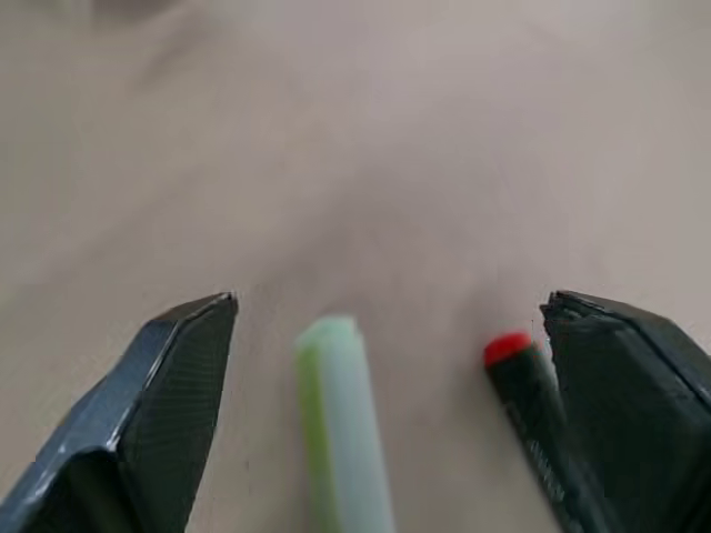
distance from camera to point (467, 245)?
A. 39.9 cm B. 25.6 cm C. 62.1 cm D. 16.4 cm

D.

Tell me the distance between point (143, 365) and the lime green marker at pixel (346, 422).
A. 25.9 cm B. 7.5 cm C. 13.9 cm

B.

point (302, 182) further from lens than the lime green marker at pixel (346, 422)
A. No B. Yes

B.

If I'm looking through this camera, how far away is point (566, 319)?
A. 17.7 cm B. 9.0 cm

B.

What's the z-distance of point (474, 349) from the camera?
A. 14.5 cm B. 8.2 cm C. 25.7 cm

A.

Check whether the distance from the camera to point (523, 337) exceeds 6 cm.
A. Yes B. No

A.

